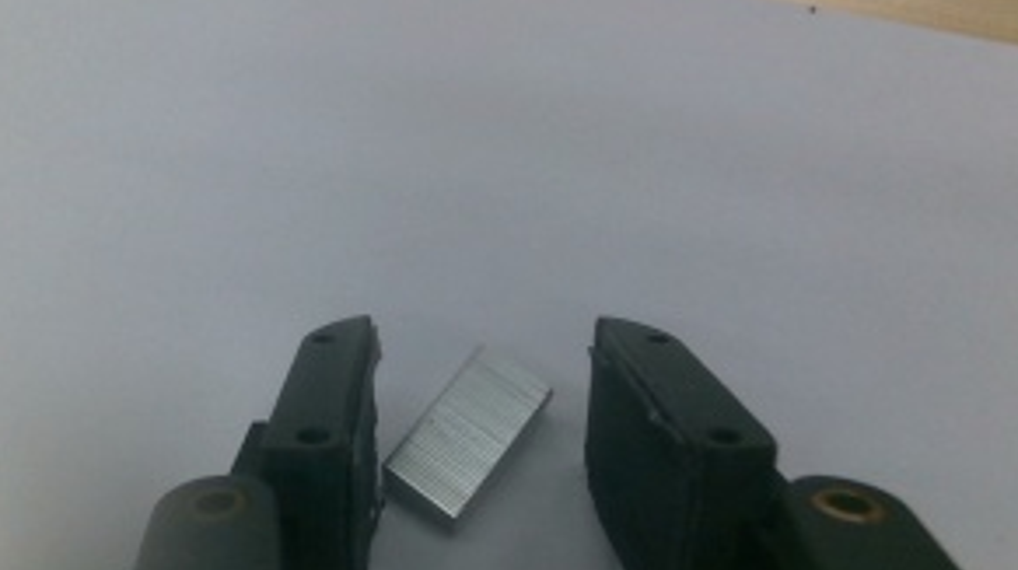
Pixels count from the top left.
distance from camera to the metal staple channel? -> ~4in.
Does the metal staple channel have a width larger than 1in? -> Nope.
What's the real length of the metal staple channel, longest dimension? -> ~1in.
